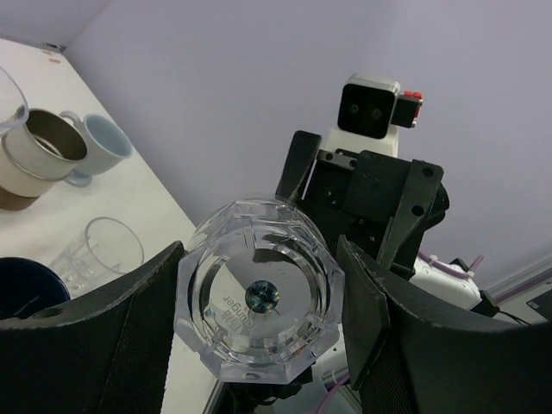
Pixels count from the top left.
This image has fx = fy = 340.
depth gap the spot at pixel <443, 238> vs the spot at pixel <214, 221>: 62.0 centimeters.
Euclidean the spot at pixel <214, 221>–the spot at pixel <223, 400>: 48.7 centimeters.
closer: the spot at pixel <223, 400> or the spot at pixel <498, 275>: The spot at pixel <223, 400>.
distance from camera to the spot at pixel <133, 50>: 76.2 centimeters.
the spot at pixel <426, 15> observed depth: 65.9 centimeters.
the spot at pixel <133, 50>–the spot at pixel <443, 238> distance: 82.7 centimeters.
